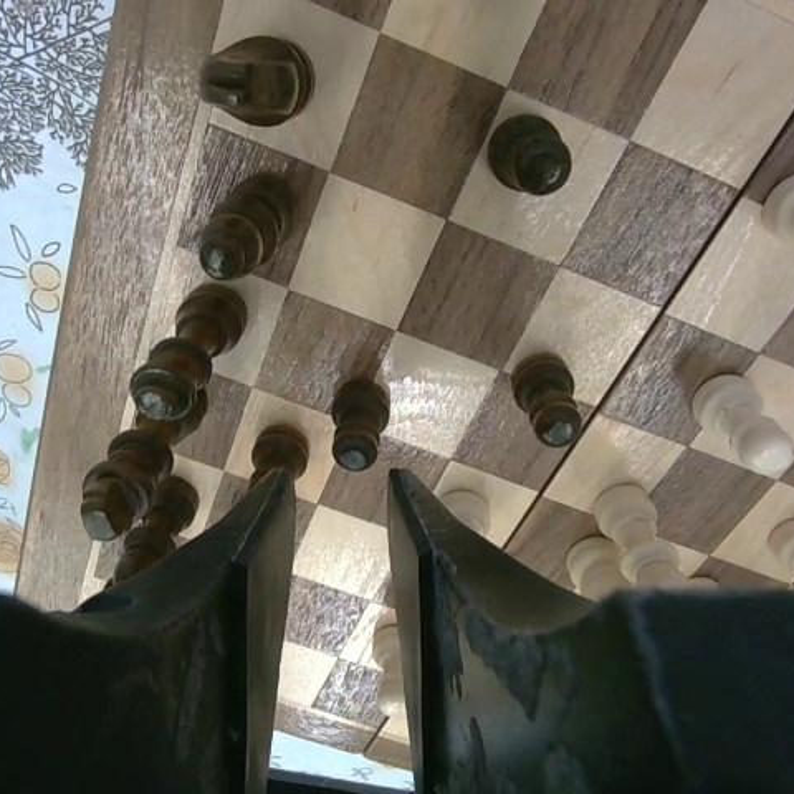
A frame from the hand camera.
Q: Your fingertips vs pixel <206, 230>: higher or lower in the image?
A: Lower
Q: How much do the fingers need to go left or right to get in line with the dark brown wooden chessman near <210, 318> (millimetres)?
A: Left by 30 mm
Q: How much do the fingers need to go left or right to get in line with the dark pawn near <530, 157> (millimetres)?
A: Right by 37 mm
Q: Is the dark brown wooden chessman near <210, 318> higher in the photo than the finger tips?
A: Yes
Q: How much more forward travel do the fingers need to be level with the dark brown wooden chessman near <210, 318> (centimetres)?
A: 3.4 cm
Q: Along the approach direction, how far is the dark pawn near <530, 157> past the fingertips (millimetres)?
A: 32 mm
